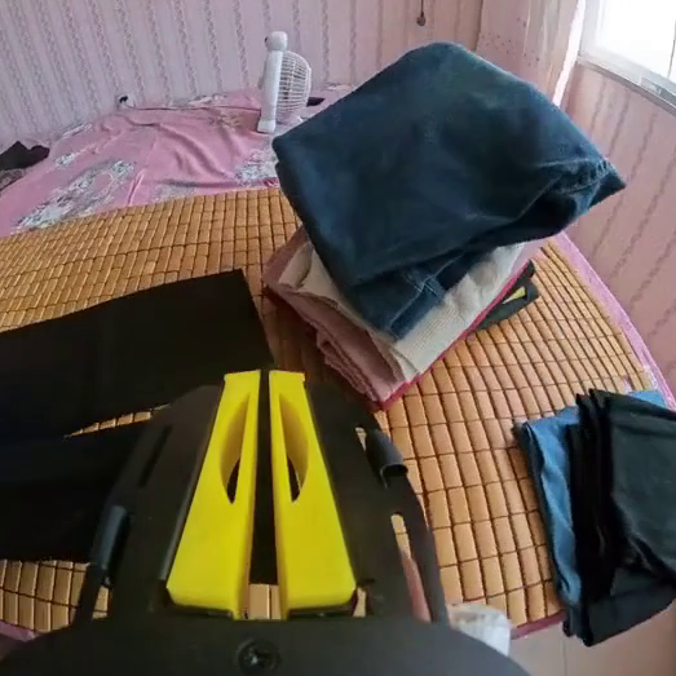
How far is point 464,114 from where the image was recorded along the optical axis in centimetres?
28.5

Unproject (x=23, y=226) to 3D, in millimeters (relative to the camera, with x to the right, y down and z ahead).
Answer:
(-736, -296, 636)

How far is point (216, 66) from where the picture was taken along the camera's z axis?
1231mm

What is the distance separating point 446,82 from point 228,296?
14.70 inches

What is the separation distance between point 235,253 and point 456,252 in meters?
0.38

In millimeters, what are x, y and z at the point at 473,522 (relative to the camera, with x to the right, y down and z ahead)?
(139, 173, 316)

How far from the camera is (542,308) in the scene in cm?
52.7

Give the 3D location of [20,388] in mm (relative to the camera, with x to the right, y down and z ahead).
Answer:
(-420, 59, 355)

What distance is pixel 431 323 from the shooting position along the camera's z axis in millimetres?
307

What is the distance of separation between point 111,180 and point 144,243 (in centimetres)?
37.7

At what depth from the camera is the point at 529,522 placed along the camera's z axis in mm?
318

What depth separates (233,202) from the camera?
663mm

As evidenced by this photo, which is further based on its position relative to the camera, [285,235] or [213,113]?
[213,113]

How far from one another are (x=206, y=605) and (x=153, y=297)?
0.50m

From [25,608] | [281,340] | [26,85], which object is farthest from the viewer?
[26,85]

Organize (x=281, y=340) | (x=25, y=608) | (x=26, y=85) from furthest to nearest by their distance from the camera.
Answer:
1. (x=26, y=85)
2. (x=281, y=340)
3. (x=25, y=608)

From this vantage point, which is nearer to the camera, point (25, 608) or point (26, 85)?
point (25, 608)

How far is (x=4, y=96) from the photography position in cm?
98.4

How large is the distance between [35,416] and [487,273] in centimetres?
52.2

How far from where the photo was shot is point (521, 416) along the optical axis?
40.1cm

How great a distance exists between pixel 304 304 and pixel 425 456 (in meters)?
0.20

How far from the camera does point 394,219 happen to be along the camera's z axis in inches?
11.39
